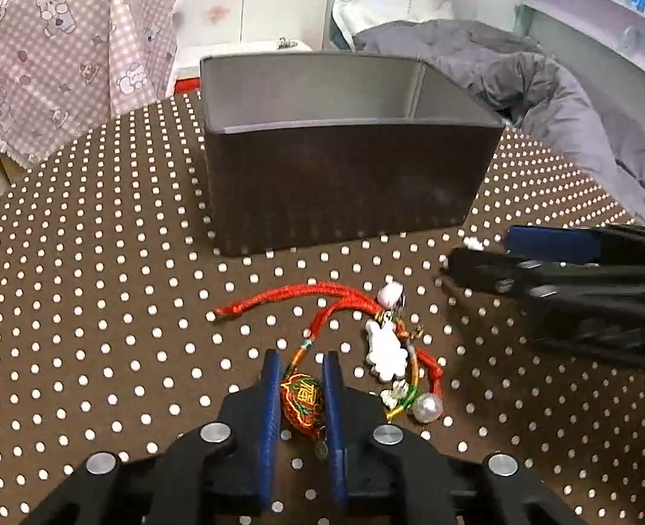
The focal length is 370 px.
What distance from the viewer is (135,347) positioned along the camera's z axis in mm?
136

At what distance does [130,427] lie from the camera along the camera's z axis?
0.11m

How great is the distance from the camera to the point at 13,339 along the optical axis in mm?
125

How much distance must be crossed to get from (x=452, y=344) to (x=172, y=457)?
0.417ft

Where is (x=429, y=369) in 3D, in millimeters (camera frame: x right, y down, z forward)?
(44, 43, 145)

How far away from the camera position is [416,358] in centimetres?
14.9

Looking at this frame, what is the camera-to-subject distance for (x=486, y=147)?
16.9cm

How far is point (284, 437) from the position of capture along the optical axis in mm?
122

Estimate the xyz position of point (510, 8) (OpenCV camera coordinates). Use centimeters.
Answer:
(107.0, -141.1, 154.2)

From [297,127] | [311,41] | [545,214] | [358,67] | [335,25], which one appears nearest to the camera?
[297,127]

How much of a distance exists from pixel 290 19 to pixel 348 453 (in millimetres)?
1722

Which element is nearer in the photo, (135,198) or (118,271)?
(118,271)

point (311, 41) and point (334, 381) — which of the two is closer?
point (334, 381)

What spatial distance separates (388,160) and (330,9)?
1626 millimetres

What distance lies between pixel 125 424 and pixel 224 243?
0.09m

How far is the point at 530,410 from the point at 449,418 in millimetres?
41

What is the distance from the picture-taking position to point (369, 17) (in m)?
1.34

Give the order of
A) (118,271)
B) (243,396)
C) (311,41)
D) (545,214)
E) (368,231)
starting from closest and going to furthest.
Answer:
(243,396)
(118,271)
(368,231)
(545,214)
(311,41)

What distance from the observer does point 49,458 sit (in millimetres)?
97

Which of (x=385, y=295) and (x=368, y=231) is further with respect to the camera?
(x=368, y=231)

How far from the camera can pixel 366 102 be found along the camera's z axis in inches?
9.18

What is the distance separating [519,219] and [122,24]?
0.84m

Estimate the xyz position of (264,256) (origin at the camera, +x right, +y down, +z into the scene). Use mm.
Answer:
(-27, -3, 178)
